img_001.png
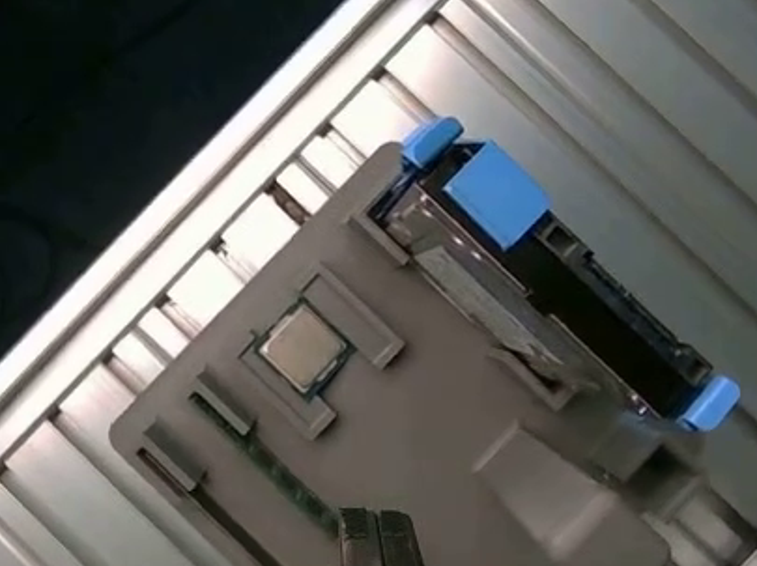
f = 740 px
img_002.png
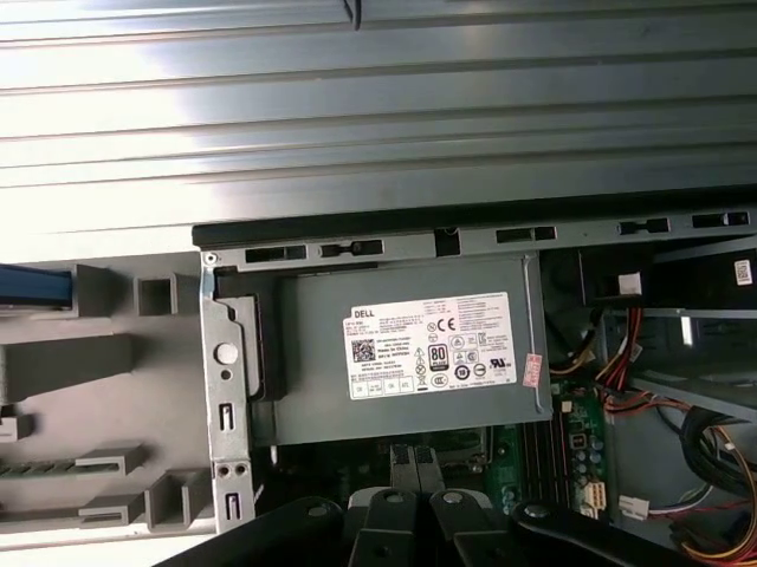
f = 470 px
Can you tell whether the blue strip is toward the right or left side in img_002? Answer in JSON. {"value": "left"}
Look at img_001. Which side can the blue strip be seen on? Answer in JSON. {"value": "right"}
